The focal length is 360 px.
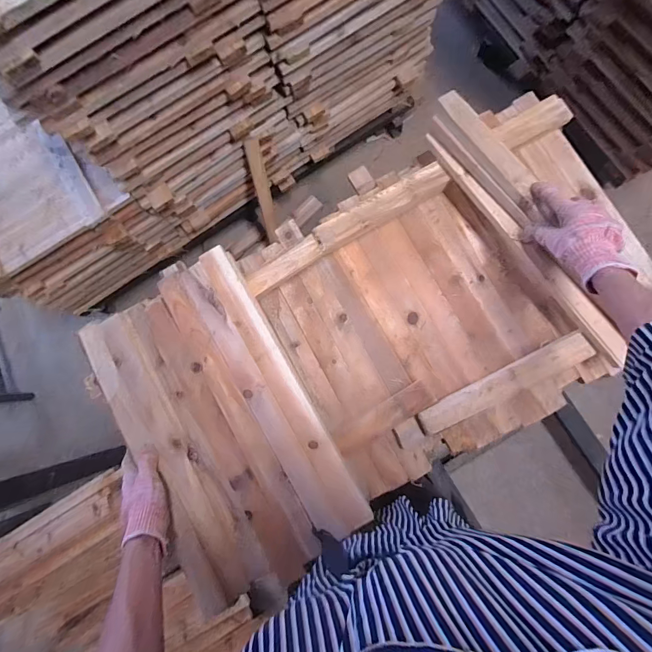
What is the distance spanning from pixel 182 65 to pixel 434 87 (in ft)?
3.268

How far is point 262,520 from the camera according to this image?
1.819 ft

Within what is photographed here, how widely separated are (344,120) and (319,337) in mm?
912

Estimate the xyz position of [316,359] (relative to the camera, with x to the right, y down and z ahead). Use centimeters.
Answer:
(-1.6, 6.1, 64.4)

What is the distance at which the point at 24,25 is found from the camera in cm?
56.3

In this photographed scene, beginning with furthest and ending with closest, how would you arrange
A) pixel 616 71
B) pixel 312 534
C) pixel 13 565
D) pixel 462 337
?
pixel 616 71, pixel 13 565, pixel 462 337, pixel 312 534

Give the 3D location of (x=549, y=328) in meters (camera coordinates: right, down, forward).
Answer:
(0.382, 0.004, 0.613)

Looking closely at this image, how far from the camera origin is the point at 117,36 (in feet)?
2.197

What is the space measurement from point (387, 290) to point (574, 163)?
1.335ft

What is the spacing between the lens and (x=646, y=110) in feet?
3.403

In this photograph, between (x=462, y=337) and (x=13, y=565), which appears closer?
(x=462, y=337)

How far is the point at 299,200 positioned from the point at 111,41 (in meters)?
0.815

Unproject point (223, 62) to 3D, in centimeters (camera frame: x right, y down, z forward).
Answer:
(-23.1, -59.3, 80.6)

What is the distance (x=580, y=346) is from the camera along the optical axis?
0.564m

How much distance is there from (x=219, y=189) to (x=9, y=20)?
2.083ft

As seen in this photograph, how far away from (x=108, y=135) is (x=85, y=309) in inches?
29.72

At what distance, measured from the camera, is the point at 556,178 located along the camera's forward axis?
0.639 m

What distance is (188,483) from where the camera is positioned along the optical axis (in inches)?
22.31

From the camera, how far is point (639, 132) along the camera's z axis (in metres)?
1.073

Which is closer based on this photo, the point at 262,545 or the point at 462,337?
the point at 262,545

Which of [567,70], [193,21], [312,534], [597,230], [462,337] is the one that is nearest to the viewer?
[597,230]

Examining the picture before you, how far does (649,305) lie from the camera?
0.385 m

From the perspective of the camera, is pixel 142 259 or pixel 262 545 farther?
pixel 142 259
